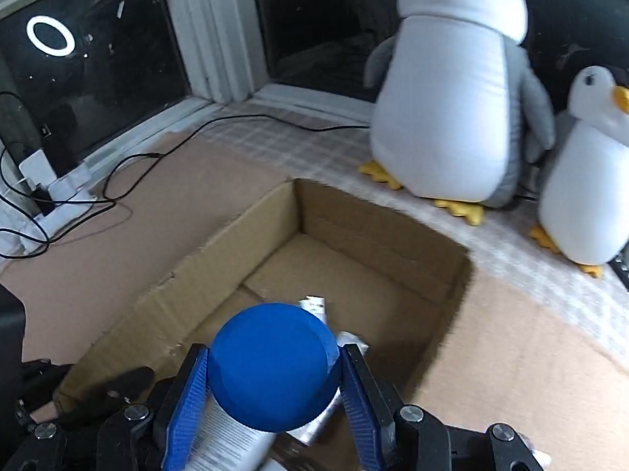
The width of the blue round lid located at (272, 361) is 46 mm.
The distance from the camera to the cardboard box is 257 mm.
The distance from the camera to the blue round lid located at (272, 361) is 106 mm.
